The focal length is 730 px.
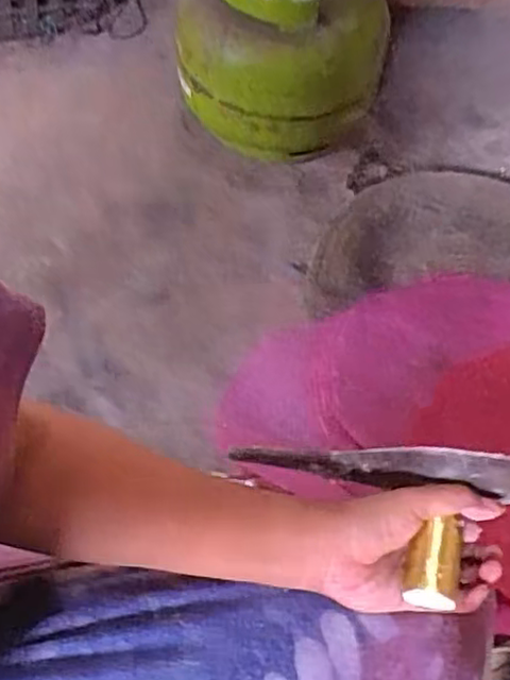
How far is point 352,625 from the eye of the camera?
47.7 centimetres

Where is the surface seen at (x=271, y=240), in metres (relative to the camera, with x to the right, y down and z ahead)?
(0.020, -0.123, 0.933)

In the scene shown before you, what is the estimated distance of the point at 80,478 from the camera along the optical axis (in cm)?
41.8

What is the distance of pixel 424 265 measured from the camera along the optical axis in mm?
954

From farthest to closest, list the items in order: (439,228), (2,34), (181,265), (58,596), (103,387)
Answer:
(2,34), (439,228), (181,265), (103,387), (58,596)

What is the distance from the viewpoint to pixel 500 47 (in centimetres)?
123.6

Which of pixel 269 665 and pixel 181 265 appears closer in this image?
pixel 269 665

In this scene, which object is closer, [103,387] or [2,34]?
[103,387]

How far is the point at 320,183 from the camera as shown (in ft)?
3.290

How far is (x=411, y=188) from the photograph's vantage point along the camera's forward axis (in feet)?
3.374

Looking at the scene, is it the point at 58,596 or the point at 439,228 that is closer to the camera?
the point at 58,596

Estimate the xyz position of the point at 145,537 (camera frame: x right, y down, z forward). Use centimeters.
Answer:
(-6.6, 11.9, 43.3)

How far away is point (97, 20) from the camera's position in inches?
48.94

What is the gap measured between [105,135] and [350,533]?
0.747m

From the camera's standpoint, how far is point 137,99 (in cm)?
104.8

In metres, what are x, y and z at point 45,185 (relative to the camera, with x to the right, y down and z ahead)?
(-0.288, -0.211, 1.006)

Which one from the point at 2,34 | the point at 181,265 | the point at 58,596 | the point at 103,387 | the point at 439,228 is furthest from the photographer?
the point at 2,34

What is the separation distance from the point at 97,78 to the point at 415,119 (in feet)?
1.524

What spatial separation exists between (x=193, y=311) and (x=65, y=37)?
0.609 m

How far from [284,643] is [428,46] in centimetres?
105.2

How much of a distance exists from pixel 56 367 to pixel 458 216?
0.572 m

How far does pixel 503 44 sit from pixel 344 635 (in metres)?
1.062

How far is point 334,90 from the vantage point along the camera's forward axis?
2.927ft
